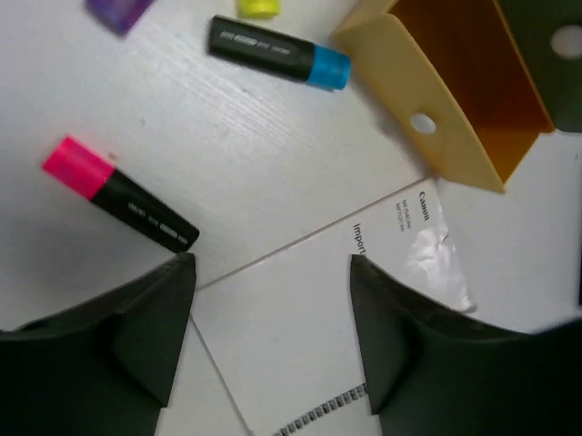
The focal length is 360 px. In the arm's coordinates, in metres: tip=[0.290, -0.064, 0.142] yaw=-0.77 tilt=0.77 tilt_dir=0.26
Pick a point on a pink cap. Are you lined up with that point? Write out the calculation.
Pink cap: pixel (74, 163)
Going straight down, the gripper lands at: (198, 205)
Error right in the picture ≈ -0.076 m
Error up in the picture ≈ 0.035 m
Picture right, in the arm's axes = (cos(yaw), sin(yaw)) = (cos(-0.77), sin(-0.77)) = (0.718, -0.696)
Picture up, in the arm's axes = (-sin(yaw), cos(yaw)) = (0.696, 0.718)
Move = error right × picture right + error up × picture up = -0.076 × (0.718, -0.696) + 0.035 × (0.696, 0.718) = (-0.030, 0.078) m
Target = tip + move = (0.290, -0.064) + (-0.030, 0.078) = (0.260, 0.014) m
Distance to move = √((-0.030)² + 0.078²) = 0.084 m
Lined up (within 0.02 m)? 0.084 ≥ 0.02, so no
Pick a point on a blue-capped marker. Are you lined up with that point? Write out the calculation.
Blue-capped marker: pixel (287, 56)
Going straight down, the gripper lands at: (198, 205)
Error right in the picture ≈ 0.062 m
Error up in the picture ≈ 0.104 m
Picture right, in the arm's axes = (cos(yaw), sin(yaw)) = (cos(-0.77), sin(-0.77)) = (0.718, -0.696)
Picture up, in the arm's axes = (-sin(yaw), cos(yaw)) = (0.696, 0.718)
Move = error right × picture right + error up × picture up = 0.062 × (0.718, -0.696) + 0.104 × (0.696, 0.718) = (0.117, 0.032) m
Target = tip + move = (0.290, -0.064) + (0.117, 0.032) = (0.407, -0.032) m
Distance to move = √(0.117² + 0.032²) = 0.121 m
Lined up (within 0.02 m)? 0.121 ≥ 0.02, so no
